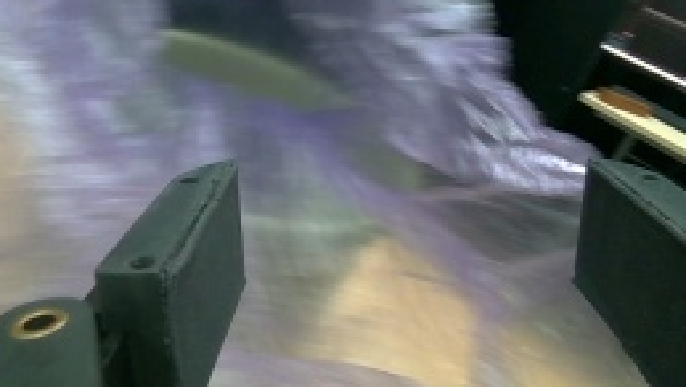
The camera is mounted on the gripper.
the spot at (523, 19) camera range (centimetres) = 194.9
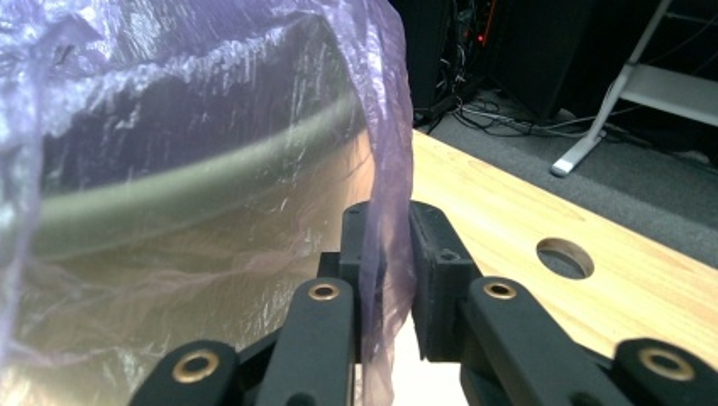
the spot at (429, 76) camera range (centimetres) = 157.6
